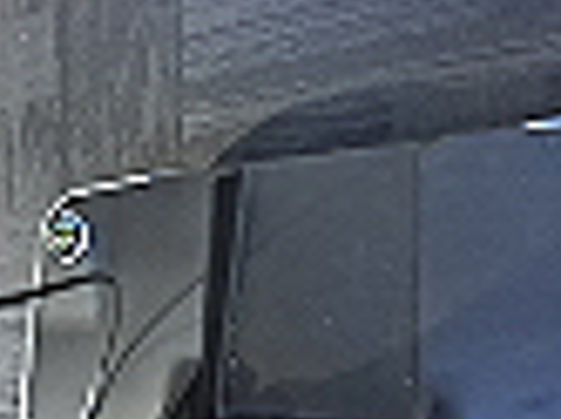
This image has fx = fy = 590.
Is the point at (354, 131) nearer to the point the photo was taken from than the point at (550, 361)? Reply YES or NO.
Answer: NO
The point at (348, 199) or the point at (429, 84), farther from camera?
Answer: The farther one is the point at (429, 84).
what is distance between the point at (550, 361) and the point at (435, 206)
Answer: ~0.136 m
